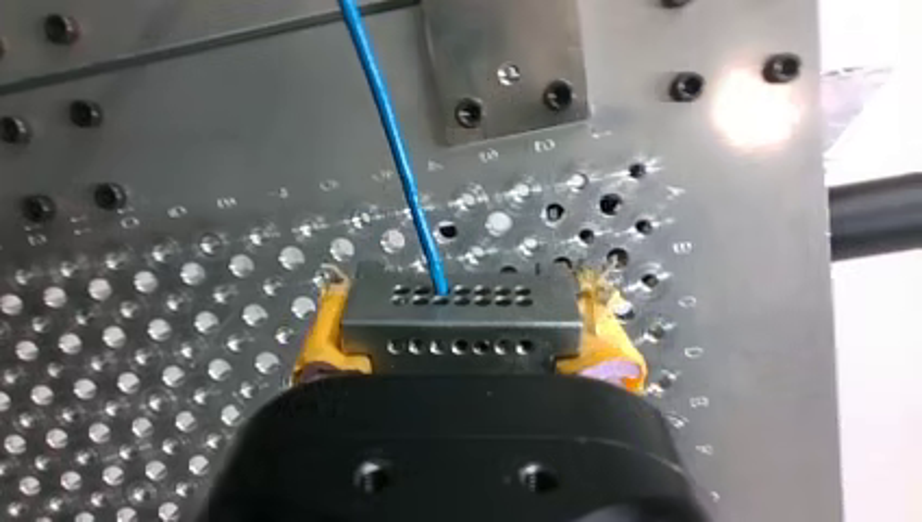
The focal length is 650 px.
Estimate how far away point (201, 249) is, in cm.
25.3
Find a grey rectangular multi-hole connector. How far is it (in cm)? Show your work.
Location: (503, 325)
Edge pixels: (344, 318), (581, 326)
Span in pixels = sqrt((581 - 344)**2 + (326 - 318)**2) = 237 px
Physical span ~ 4.3 cm
Distance = focal length * physical span / span in pixels = 650 * 4.3 / 237 = 11.8 cm
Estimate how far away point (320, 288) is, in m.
0.253
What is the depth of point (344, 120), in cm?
23.6
